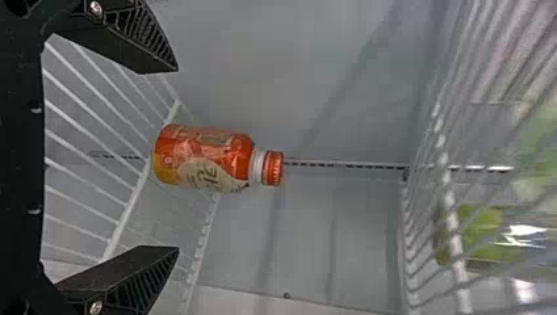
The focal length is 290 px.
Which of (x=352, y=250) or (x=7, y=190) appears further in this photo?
(x=352, y=250)

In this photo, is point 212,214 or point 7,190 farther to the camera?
point 212,214

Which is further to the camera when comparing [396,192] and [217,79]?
[396,192]

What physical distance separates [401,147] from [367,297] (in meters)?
0.198

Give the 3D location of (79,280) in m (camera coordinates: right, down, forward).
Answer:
(-0.086, 0.053, 0.120)

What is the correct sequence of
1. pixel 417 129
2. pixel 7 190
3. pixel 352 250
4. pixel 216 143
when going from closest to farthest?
pixel 7 190, pixel 216 143, pixel 417 129, pixel 352 250

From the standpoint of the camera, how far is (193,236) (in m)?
0.422

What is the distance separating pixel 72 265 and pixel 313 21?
48.5cm

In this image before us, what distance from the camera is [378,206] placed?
42.0 cm

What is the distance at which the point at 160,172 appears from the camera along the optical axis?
0.284 meters

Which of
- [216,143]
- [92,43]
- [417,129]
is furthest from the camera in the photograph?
[417,129]

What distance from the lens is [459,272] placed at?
0.636ft

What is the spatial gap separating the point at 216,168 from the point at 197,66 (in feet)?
0.370

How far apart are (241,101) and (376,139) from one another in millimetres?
175

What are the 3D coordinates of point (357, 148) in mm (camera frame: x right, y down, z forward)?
(101, -10, 384)

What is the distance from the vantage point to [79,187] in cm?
51.3

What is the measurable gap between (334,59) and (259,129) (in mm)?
150

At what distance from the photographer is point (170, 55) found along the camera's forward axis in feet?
0.556

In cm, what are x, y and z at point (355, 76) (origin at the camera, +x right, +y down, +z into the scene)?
(7.1, -7.8, 28.1)

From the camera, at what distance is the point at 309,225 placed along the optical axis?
1.389 ft

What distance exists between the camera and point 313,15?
0.761 ft

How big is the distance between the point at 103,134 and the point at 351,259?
1.389 ft

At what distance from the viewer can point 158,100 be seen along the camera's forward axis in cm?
33.5
